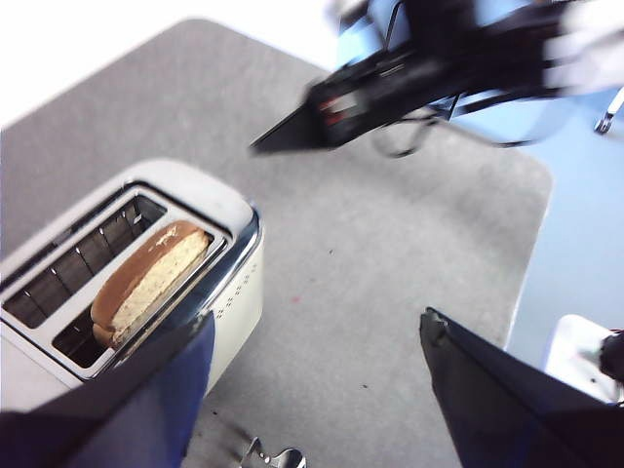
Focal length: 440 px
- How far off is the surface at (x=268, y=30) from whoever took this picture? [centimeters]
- Its depth is about 93.2 centimeters.
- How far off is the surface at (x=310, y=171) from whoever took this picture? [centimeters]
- Its depth is about 70.2 centimeters.
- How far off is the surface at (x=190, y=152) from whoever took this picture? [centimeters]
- Its depth is about 69.4 centimeters.
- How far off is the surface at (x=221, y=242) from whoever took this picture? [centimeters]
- Its depth is about 38.6 centimeters.
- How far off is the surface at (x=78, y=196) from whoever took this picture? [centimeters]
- Its depth is about 61.6 centimeters.
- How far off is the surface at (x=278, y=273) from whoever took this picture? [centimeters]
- Its depth is about 58.3 centimeters.
